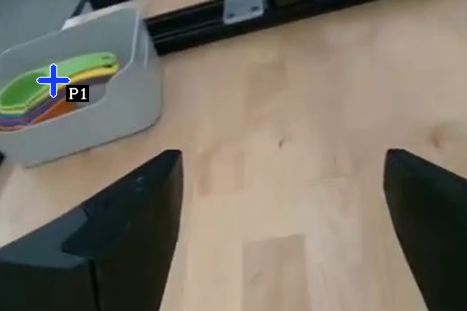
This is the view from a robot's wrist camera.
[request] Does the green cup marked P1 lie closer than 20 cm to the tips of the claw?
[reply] no
